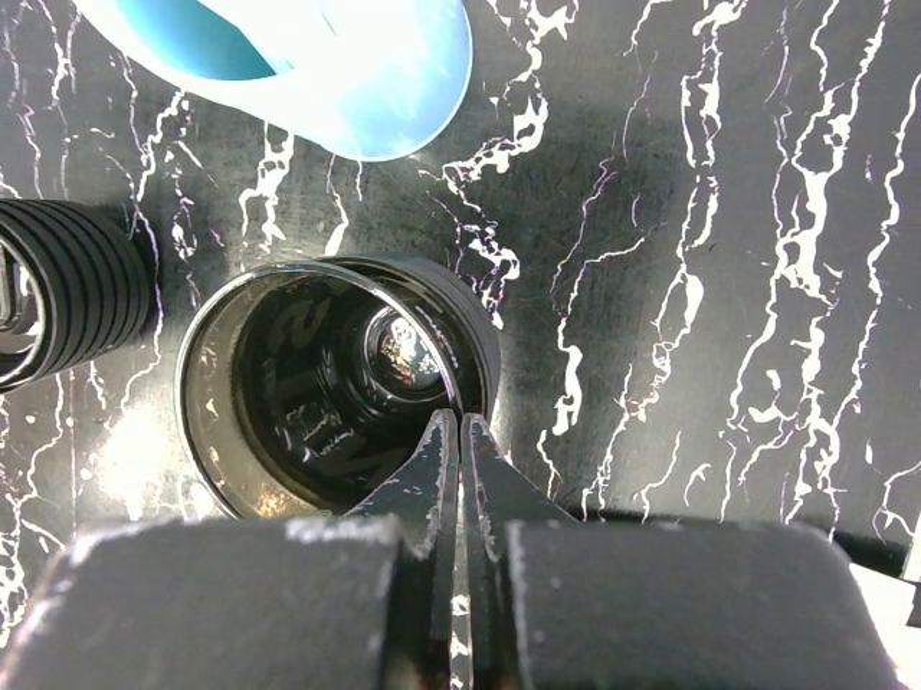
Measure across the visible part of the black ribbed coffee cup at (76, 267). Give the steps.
True span ≈ 8.4 cm
Opposite edges: (76, 204), (76, 364)
Span in pixels = 364 − 204 = 160 px
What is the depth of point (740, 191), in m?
0.291
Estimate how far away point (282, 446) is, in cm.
19.5
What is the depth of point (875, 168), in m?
0.283
